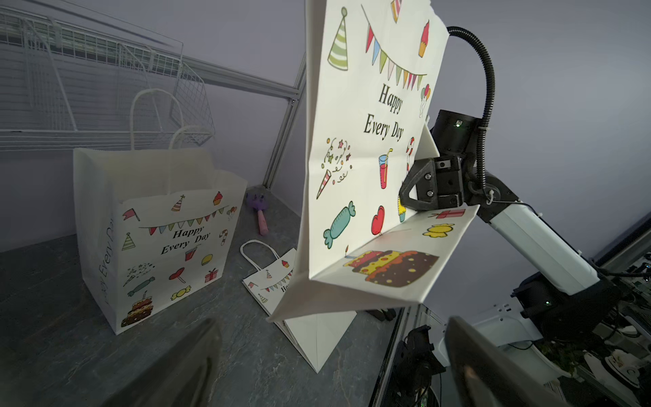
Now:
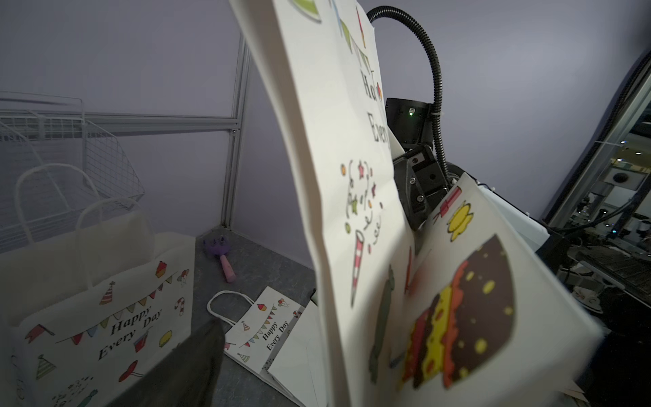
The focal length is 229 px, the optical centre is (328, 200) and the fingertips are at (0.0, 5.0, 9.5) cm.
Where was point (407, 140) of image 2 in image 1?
[452, 148]
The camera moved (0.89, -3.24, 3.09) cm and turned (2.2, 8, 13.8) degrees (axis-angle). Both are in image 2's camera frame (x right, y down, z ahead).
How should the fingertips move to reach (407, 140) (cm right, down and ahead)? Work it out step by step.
Same point in image 1: (452, 148)
Lens distortion: small
Without the rotation = (452, 148) rotated by (-2.2, -8, -13.8) degrees = (399, 137)
Disparity in x = 399 - 407 = -8 px, too small to triangulate
Depth by eye ≈ 28.8 cm
Right of the camera ≈ 10.0 cm
Down from the camera ≈ -7.0 cm
From the fingertips = (right, down, depth) - fingertips = (10.0, -7.0, 28.8) - (0.0, 5.0, 9.5) = (10.0, -12.0, 19.3) cm
Is that point where the fingertips would close? no
